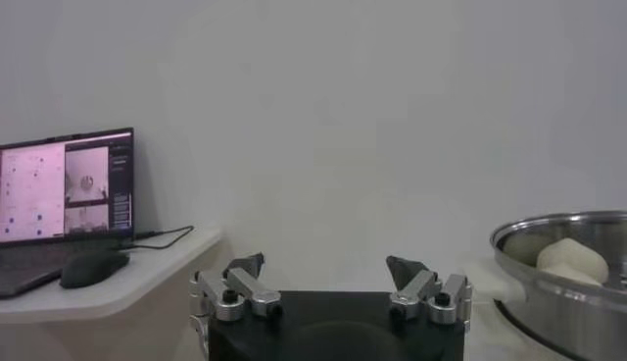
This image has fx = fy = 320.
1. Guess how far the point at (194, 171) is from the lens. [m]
about 0.737 m
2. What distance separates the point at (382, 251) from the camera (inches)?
about 27.3 in
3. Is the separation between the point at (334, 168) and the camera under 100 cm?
yes
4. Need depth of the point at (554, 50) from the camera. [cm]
about 60.8 cm
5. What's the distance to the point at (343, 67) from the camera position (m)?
about 0.669 m
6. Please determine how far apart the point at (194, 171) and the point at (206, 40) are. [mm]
about 289 mm
